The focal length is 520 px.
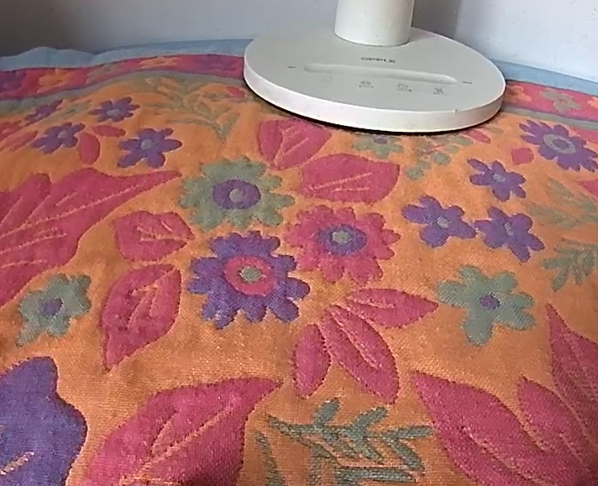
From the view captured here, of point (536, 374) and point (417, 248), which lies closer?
point (536, 374)

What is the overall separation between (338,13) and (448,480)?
294 mm

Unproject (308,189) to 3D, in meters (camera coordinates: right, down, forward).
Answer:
(0.004, -0.022, 0.211)

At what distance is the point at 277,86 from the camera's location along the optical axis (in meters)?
0.26

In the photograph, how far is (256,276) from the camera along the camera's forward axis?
0.17 meters

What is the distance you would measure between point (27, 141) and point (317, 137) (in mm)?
150

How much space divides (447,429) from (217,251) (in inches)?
3.86

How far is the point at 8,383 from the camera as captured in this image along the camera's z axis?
0.13m

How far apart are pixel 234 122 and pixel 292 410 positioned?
0.16m

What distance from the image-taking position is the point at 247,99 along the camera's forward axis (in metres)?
0.27

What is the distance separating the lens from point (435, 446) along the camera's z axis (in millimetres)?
123

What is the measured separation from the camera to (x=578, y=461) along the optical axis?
11.7cm

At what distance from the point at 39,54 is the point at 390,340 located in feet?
1.07

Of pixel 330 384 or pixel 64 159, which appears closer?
pixel 330 384

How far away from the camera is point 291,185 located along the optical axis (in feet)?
0.70

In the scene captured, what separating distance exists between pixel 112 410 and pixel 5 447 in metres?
0.03

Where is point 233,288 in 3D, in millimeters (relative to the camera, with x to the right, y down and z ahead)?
(-21, 14, 166)

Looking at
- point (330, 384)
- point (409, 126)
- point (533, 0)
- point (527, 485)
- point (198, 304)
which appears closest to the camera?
point (527, 485)

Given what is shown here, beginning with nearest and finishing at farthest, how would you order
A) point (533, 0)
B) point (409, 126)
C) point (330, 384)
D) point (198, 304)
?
point (330, 384), point (198, 304), point (409, 126), point (533, 0)

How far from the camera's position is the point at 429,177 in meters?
0.22

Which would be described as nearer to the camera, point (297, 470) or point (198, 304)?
point (297, 470)

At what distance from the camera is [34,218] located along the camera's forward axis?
0.637 feet

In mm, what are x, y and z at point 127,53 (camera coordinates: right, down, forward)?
(-121, -137, 333)
